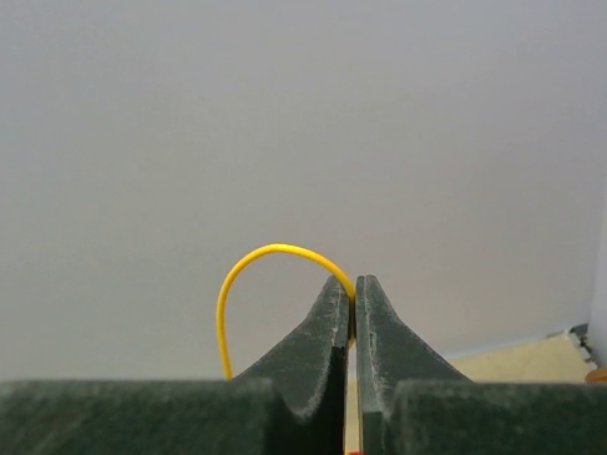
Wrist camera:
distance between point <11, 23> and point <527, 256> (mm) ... 623
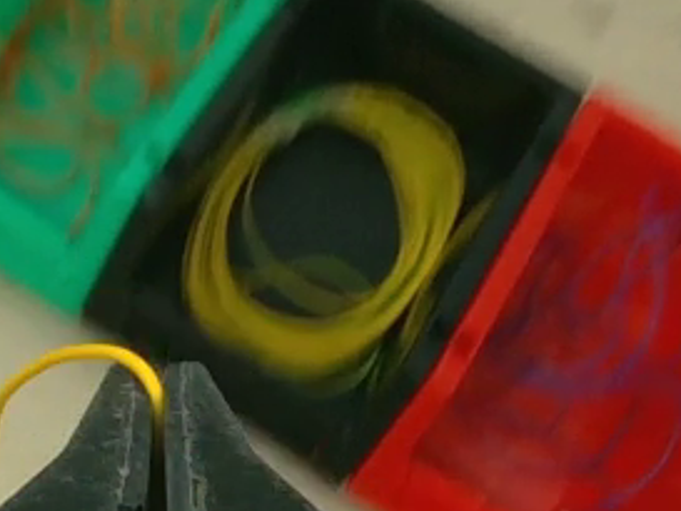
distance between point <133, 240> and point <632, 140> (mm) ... 196
